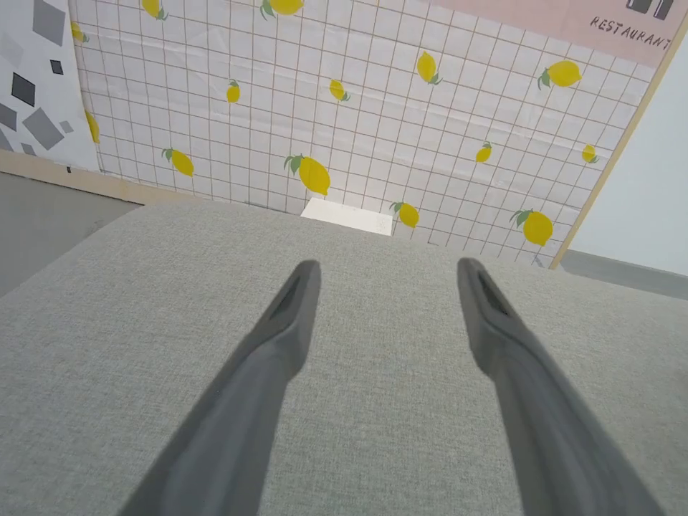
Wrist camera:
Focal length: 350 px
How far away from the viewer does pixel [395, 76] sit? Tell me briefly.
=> Around 736 mm.
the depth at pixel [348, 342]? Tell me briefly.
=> Around 259 mm.
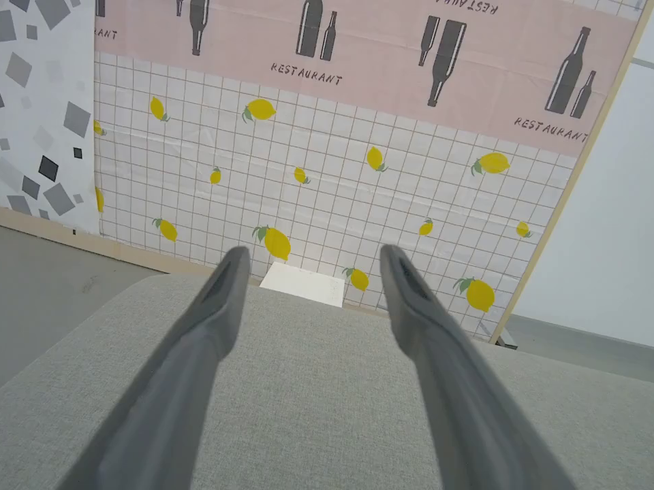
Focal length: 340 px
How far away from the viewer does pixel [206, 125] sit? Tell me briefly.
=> Around 859 mm.
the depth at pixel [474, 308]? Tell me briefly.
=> Around 989 mm.
